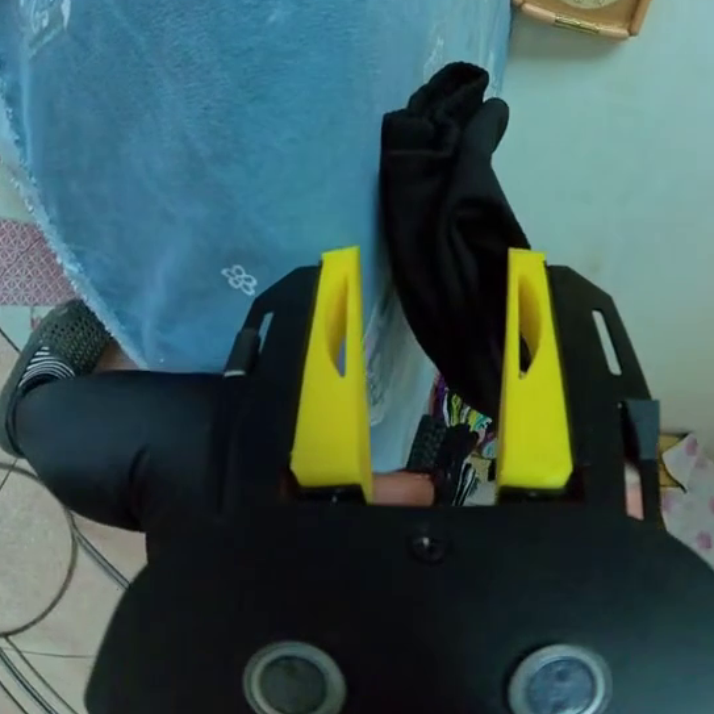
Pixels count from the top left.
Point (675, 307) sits 160.9 centimeters from the camera.
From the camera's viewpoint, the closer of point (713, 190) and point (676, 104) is point (676, 104).
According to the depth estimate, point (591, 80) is 98.4 centimeters from the camera.
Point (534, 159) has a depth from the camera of 137.7 centimeters.
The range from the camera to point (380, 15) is 20.3 centimeters.
